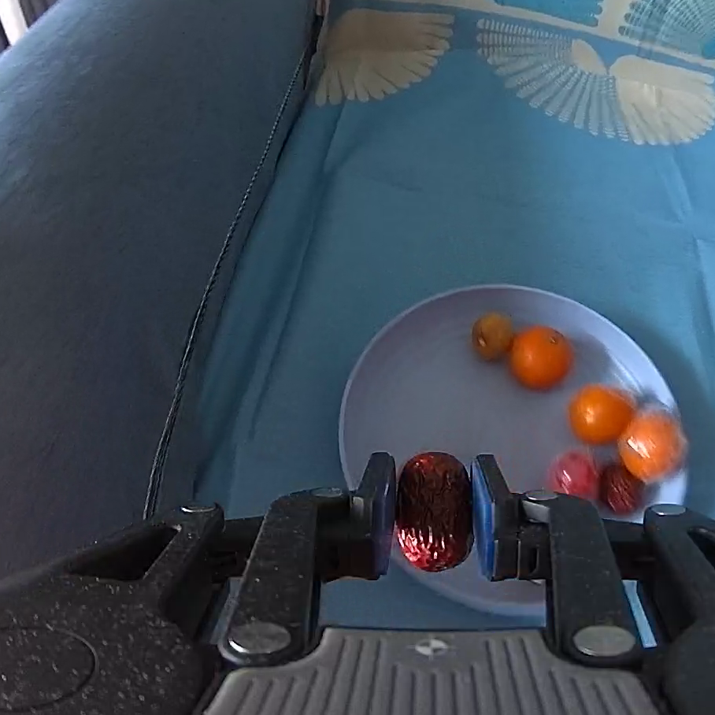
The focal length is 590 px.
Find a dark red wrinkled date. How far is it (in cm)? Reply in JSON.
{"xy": [434, 521], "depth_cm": 13.1}
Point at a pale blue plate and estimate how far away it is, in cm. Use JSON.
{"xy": [390, 368], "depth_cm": 32.9}
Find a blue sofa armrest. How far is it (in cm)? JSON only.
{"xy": [99, 179], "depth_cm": 23.8}
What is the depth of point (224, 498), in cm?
27.9
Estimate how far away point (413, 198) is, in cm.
42.5
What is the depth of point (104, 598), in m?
0.061
